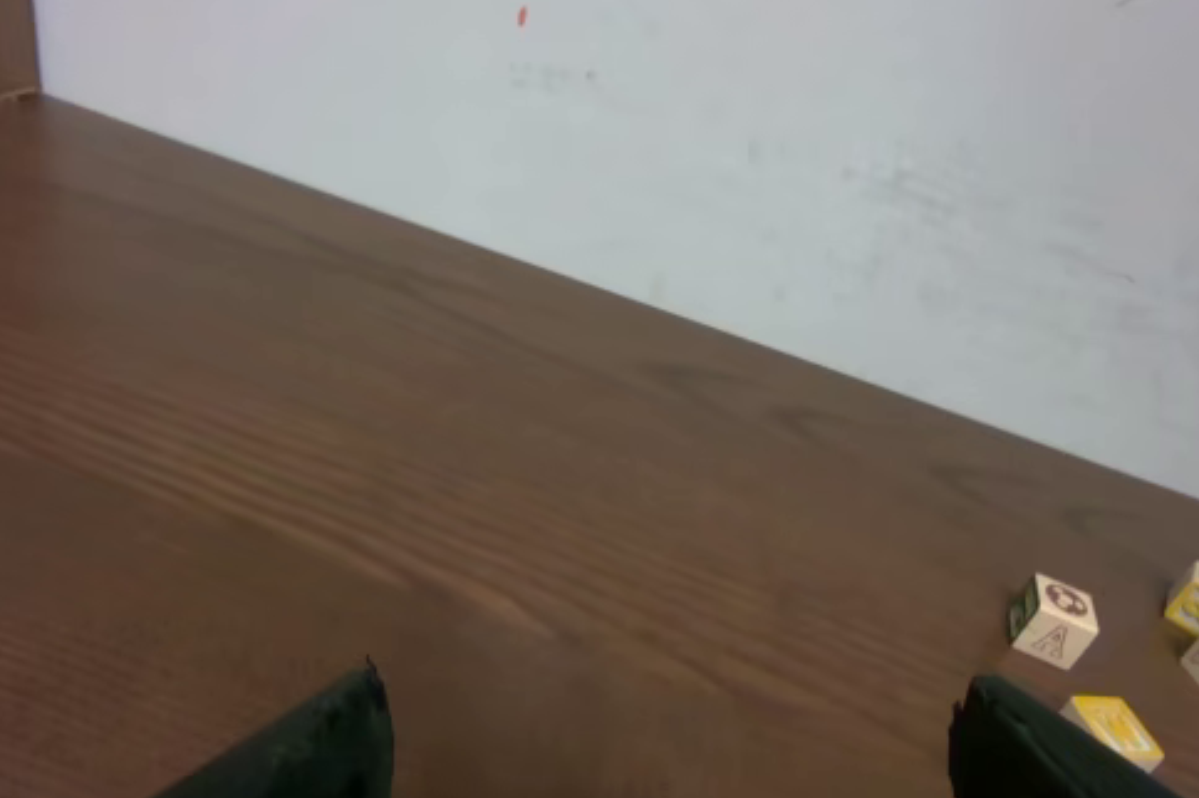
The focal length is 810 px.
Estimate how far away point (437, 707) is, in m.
0.278
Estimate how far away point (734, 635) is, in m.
0.350
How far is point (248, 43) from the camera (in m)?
0.555
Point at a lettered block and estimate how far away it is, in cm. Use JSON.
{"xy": [1051, 613], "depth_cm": 38.5}
